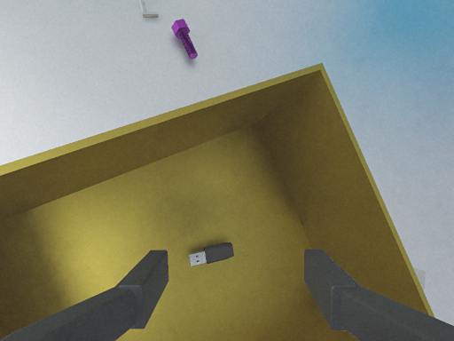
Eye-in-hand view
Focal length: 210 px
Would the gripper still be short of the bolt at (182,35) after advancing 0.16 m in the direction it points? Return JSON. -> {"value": false}
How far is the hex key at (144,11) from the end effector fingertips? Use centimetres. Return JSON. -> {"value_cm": 20.7}
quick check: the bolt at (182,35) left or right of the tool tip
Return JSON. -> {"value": "left"}
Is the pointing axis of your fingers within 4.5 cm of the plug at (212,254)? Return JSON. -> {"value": true}
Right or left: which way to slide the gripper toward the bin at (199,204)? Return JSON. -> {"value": "left"}
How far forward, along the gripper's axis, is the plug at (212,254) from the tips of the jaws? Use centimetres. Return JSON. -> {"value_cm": 4.4}
